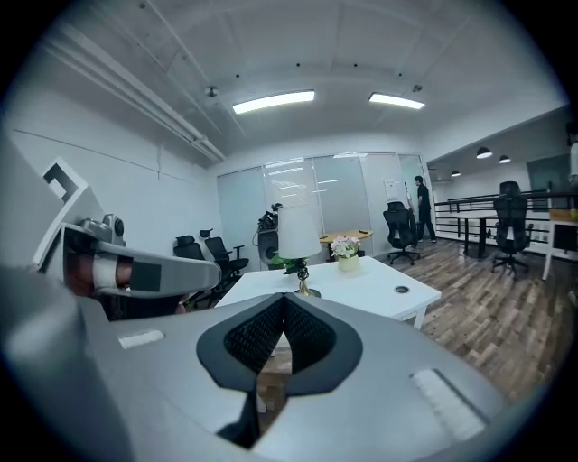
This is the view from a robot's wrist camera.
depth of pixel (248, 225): 9 feet
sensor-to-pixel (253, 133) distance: 9 feet
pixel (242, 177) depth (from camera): 9 feet
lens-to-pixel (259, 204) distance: 9 feet
